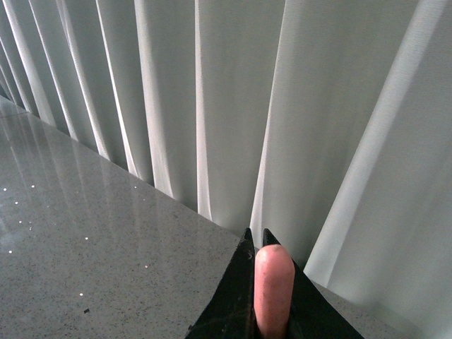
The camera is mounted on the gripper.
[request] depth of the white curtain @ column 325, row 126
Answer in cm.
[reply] 39.4 cm
